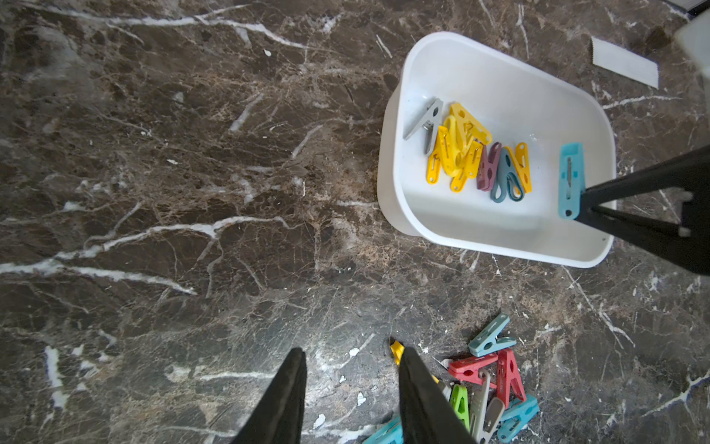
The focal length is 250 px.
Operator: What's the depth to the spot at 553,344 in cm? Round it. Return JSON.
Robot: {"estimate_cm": 30}
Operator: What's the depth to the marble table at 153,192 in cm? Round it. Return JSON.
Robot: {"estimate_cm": 19}
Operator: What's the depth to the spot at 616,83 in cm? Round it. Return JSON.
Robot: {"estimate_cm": 37}
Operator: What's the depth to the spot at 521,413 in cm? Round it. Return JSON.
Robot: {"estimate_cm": 26}
